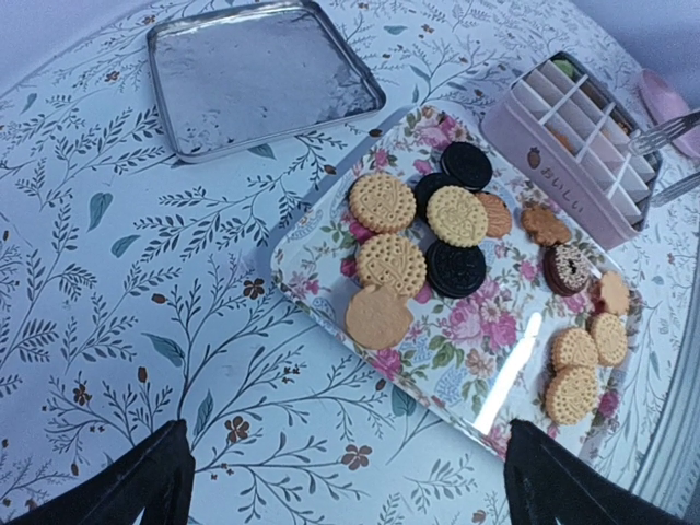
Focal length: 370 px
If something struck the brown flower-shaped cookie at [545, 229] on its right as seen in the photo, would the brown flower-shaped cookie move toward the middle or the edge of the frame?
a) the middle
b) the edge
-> a)
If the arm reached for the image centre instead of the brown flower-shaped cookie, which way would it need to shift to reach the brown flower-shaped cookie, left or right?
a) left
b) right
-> b)
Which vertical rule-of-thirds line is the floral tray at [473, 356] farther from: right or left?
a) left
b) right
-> a)
